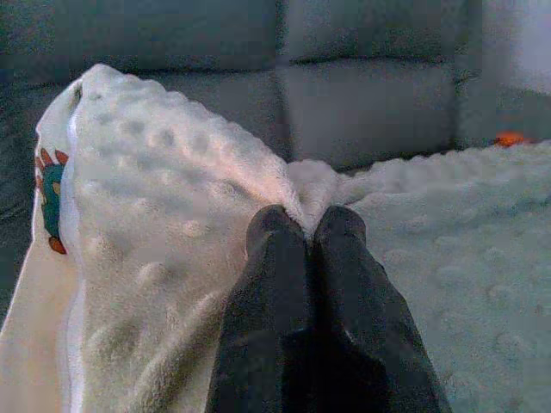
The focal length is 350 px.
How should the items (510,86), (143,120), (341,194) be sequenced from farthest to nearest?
(510,86) → (143,120) → (341,194)

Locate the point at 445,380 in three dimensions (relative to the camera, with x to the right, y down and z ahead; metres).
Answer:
(0.039, 0.041, 0.081)

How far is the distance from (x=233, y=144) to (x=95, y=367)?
0.265ft

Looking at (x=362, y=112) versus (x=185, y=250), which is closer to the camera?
(x=185, y=250)

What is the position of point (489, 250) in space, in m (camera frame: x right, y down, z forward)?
(0.071, 0.015, 0.118)

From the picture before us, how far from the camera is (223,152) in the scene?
12.6cm

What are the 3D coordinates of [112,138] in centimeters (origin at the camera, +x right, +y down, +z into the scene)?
(-7.0, -2.8, 14.5)

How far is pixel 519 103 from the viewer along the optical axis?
898mm

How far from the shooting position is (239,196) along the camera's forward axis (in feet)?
0.377

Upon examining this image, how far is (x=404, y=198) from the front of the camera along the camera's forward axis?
118mm

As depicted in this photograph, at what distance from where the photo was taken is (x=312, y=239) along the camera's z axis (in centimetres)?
8.8

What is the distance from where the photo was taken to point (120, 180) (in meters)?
0.123

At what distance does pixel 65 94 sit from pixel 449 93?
1040 millimetres

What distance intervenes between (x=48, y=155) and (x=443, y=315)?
177 mm

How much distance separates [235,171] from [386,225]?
0.176 feet

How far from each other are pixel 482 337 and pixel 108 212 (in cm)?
11.3

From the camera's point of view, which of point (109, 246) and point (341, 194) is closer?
point (109, 246)

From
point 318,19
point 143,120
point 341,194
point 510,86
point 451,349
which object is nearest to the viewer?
point 451,349

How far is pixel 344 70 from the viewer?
865mm

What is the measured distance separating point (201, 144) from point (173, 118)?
0.025m

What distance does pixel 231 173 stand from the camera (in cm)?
12.1

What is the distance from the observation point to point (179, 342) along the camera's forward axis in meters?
0.075

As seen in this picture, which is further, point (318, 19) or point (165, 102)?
point (318, 19)
